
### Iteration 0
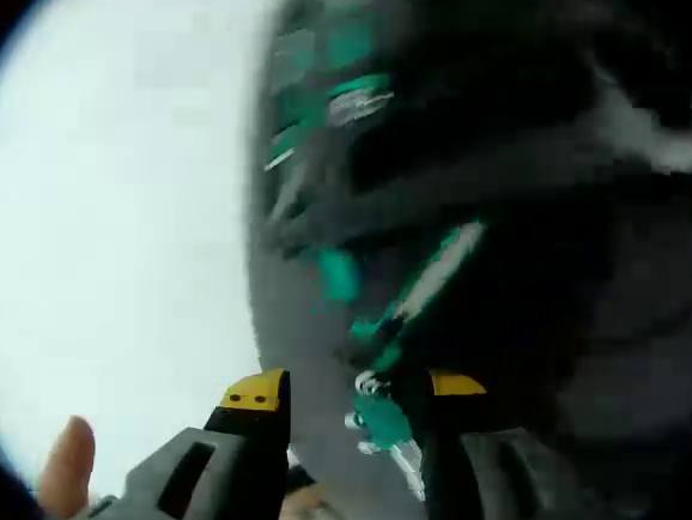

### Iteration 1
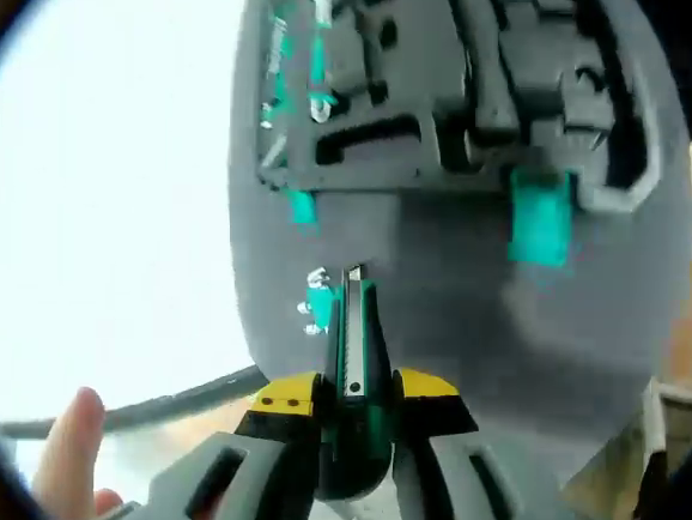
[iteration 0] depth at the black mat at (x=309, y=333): 26 centimeters
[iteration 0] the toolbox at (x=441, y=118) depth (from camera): 7 centimeters
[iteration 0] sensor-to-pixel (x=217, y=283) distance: 44 centimeters
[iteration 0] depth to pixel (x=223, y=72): 44 centimeters
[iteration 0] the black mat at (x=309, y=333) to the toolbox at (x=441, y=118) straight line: 23 centimeters
